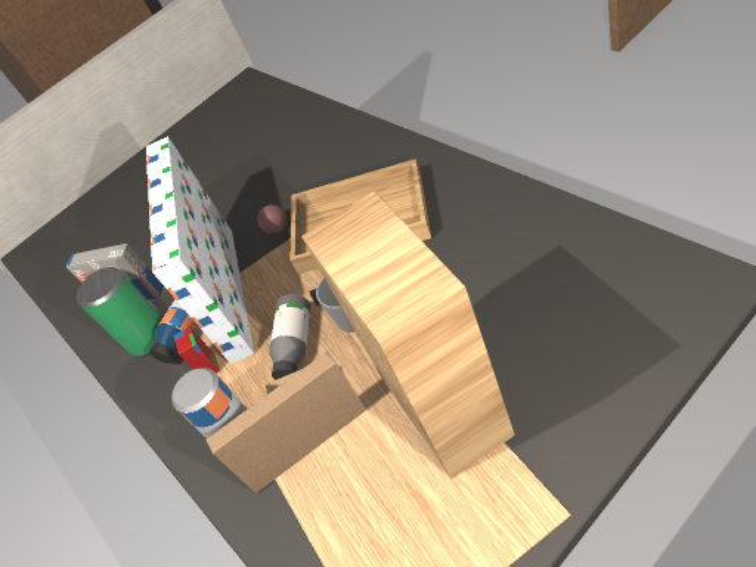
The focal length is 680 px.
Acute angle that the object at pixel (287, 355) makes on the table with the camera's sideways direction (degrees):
88 deg
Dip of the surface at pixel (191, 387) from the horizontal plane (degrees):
0 deg
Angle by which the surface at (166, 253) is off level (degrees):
0 deg
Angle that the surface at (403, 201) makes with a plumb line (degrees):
90 deg
